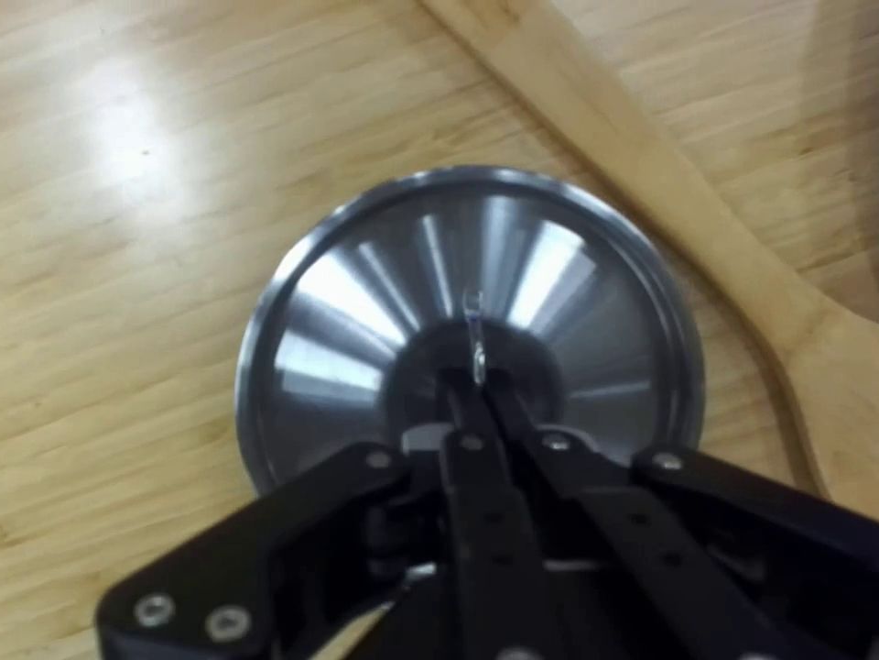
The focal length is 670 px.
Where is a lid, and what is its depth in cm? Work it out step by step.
Location: (471, 250)
Edges: (244, 338), (683, 303)
Size in the image = sqrt((683 - 244)^2 + (338 - 303)^2) = 440 px
Actual size: about 11.6 cm
Depth = focal length * actual size / size in the image = 670 * 11.6 / 440 = 17.7 cm
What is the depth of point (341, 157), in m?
0.18
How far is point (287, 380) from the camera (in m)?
0.18
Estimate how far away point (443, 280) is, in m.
0.18
